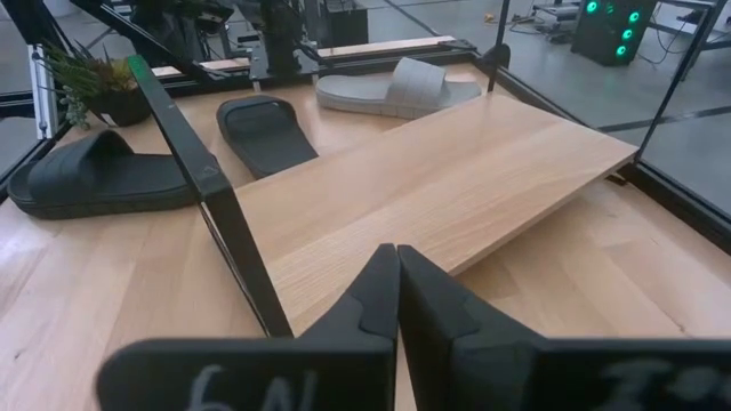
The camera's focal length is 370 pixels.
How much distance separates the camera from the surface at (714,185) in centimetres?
182.6 cm
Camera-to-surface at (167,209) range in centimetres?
40.5 cm
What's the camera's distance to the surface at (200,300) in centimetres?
30.9 cm
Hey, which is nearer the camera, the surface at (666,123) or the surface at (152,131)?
the surface at (152,131)
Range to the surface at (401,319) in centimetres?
9.2 cm
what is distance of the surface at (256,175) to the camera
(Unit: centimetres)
43.3 cm
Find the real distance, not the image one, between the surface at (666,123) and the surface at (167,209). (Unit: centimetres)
288.4 cm
